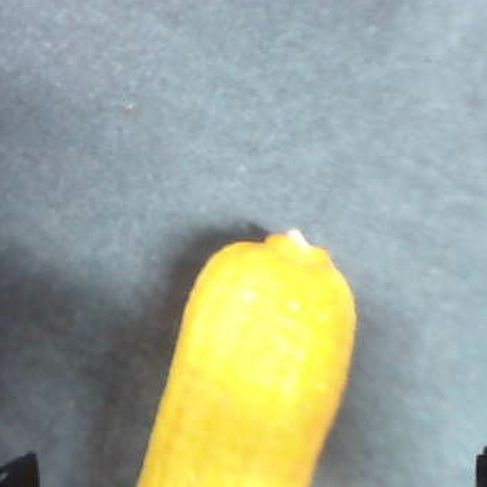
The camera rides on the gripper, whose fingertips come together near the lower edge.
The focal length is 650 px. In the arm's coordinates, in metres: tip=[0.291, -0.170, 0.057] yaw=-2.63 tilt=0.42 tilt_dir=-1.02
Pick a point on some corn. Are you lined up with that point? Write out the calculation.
Corn: at (228, 470)
Spot straight below the gripper: (260, 466)
Error right in the image ≈ -0.007 m
Error up in the image ≈ -0.002 m
Image right, in the arm's axes = (cos(yaw), sin(yaw)) = (cos(-2.63), sin(-2.63)) = (-0.872, -0.490)
Image up, in the arm's axes = (-sin(yaw), cos(yaw)) = (0.490, -0.872)
Move = error right × image right + error up × image up = -0.007 × (-0.872, -0.490) + (-0.002) × (0.490, -0.872) = (0.005, 0.005) m
Target = tip + move = (0.291, -0.170) + (0.005, 0.005) = (0.296, -0.165) m
Distance to move = √(0.005² + 0.005²) = 0.007 m
Lined up (within 0.02 m)? 0.007 < 0.02, so yes
